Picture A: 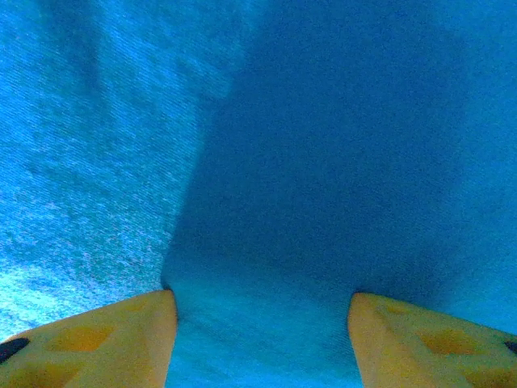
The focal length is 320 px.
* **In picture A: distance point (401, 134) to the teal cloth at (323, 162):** 17mm.
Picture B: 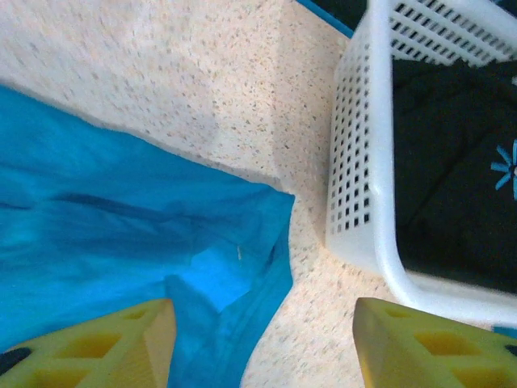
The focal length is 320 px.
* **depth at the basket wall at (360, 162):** 220mm.
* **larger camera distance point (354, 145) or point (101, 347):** Point (354, 145).
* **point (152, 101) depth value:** 238mm.
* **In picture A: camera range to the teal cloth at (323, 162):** 70mm.
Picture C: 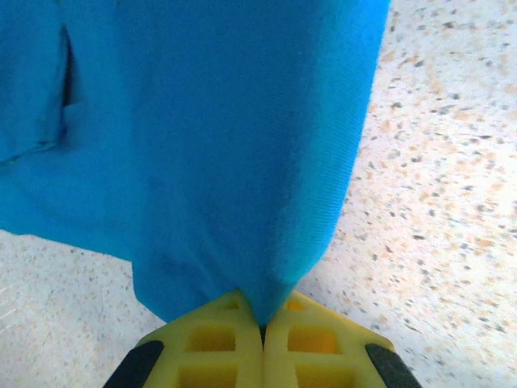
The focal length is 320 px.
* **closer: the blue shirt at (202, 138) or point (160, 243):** The blue shirt at (202, 138).
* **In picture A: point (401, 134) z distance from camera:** 67mm.
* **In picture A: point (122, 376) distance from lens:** 60mm.
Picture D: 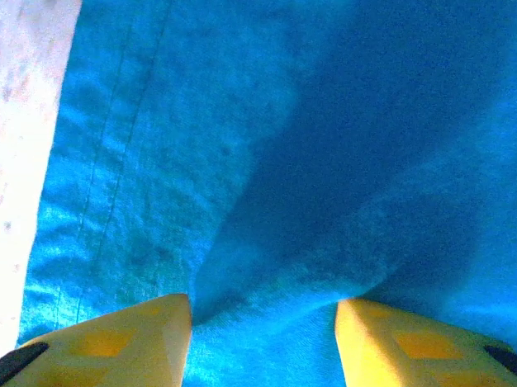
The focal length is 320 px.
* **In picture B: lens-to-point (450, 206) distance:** 282mm.
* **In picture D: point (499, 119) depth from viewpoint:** 72mm.
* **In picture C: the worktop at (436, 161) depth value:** 129mm.
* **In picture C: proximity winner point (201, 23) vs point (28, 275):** Point (201, 23).
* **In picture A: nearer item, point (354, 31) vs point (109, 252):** Point (354, 31).
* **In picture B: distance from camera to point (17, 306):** 176mm.
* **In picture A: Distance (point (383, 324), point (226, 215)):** 44mm.
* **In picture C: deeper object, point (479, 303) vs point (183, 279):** Point (183, 279).
